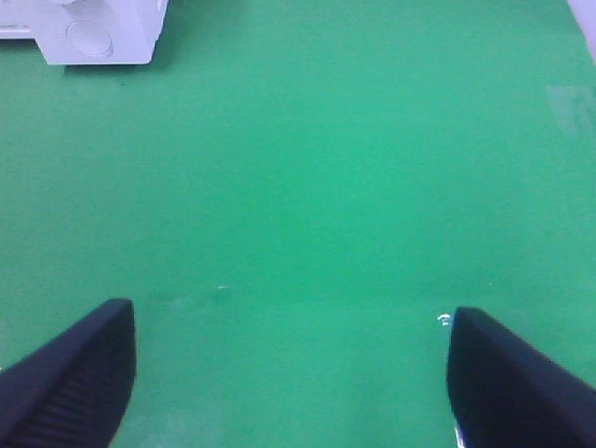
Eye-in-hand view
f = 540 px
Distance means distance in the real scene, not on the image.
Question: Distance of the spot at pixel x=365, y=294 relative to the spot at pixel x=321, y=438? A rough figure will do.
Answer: 4 in

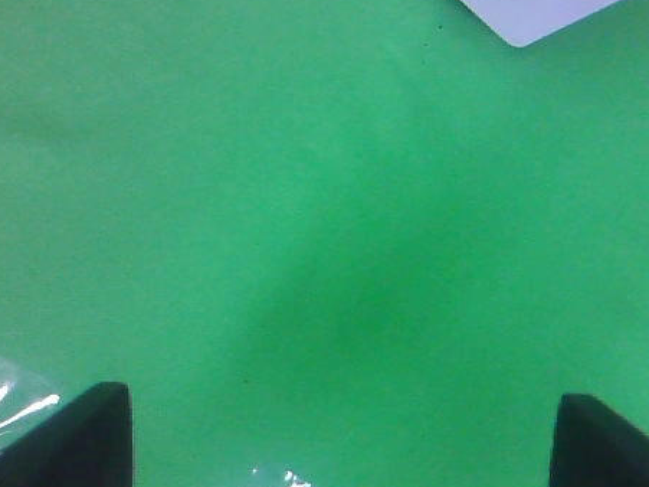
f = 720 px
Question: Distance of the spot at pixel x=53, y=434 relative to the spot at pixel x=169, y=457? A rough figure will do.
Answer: 8 in

